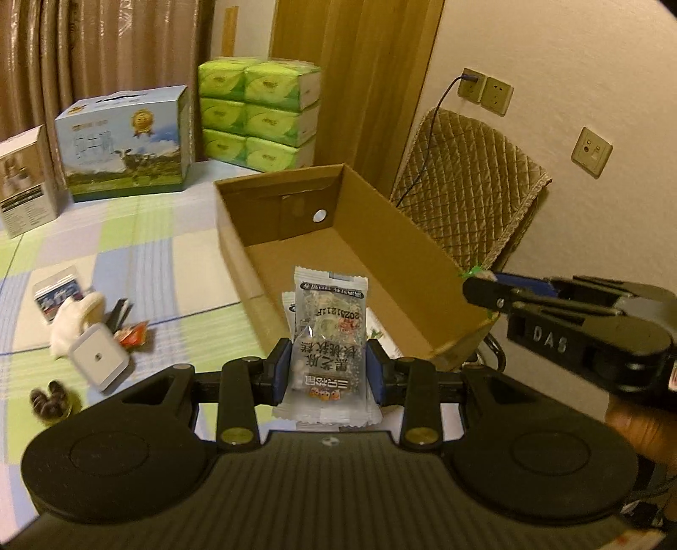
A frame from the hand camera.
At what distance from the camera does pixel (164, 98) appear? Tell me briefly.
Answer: The estimated depth of pixel (164, 98) from the camera is 0.469 metres.
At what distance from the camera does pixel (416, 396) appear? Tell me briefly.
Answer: The estimated depth of pixel (416, 396) from the camera is 0.079 metres.
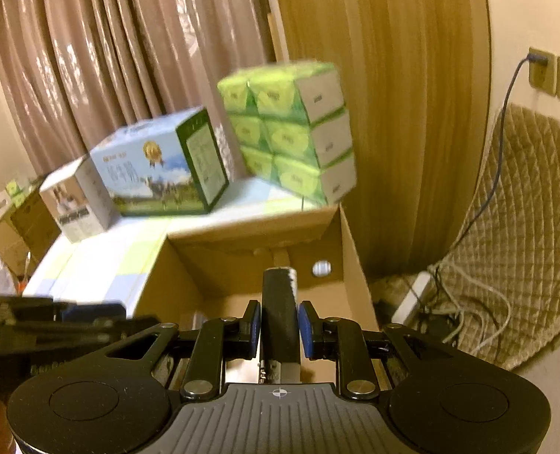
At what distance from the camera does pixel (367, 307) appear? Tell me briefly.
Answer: The estimated depth of pixel (367, 307) from the camera is 0.211 metres.
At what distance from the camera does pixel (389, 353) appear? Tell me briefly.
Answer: The estimated depth of pixel (389, 353) from the camera is 0.075 metres.
